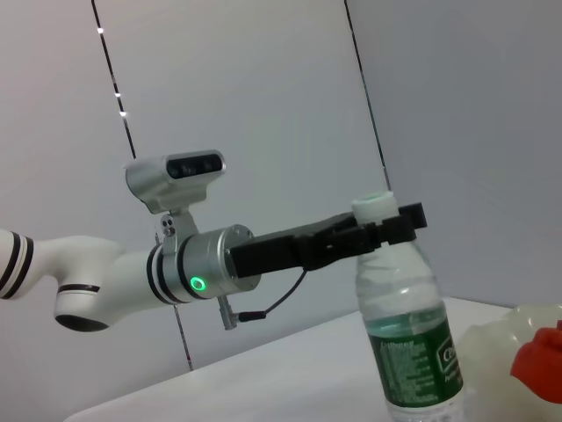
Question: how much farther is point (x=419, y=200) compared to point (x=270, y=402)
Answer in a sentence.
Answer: Point (x=419, y=200) is farther by 0.258 m.

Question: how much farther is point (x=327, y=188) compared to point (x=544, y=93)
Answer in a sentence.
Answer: Point (x=327, y=188) is farther by 0.294 m.

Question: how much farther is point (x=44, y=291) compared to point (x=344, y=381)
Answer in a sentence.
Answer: Point (x=44, y=291) is farther by 0.155 m.

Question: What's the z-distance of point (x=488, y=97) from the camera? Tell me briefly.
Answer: Around 0.679 m.

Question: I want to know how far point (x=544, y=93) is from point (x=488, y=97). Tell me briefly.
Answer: Around 0.084 m.

